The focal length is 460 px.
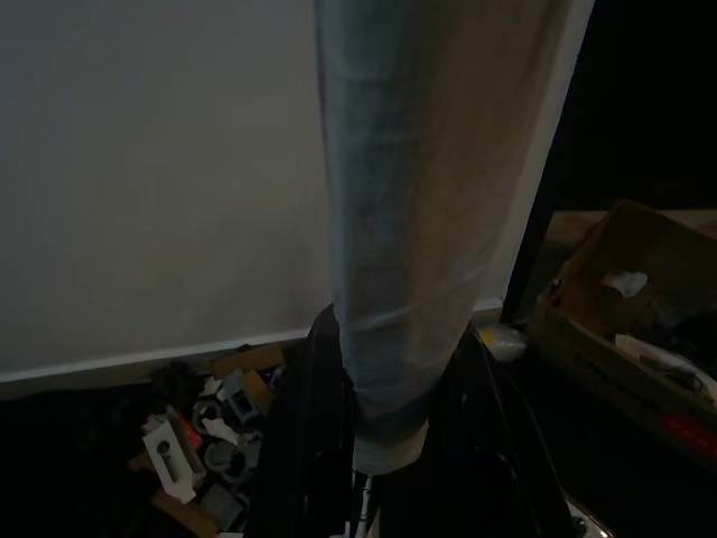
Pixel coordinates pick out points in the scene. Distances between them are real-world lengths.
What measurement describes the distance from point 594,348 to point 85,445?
3.380 ft

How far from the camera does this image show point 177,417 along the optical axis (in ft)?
3.20

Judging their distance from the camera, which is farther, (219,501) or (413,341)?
(219,501)

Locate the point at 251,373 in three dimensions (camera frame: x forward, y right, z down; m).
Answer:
(0.952, -0.232, 0.221)

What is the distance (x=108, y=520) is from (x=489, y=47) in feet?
3.43

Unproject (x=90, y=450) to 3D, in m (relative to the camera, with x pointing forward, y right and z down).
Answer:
(0.926, -0.558, 0.373)

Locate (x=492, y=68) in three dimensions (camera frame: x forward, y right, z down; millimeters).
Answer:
(66, 19, -29)

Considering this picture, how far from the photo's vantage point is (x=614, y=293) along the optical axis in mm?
1023

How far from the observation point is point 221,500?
880 millimetres

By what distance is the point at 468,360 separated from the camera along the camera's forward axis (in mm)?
73

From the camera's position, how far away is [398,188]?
3.06 inches

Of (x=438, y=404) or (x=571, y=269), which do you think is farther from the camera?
(x=571, y=269)

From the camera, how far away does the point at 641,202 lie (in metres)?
1.00

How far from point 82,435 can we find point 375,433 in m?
1.08

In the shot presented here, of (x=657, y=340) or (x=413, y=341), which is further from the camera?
(x=657, y=340)

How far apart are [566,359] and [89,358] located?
99.0cm

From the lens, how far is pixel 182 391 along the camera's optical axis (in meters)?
0.99

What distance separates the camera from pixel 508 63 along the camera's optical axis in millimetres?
66

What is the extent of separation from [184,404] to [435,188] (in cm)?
104.0

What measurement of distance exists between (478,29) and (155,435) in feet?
3.43

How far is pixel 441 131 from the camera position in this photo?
2.80 inches
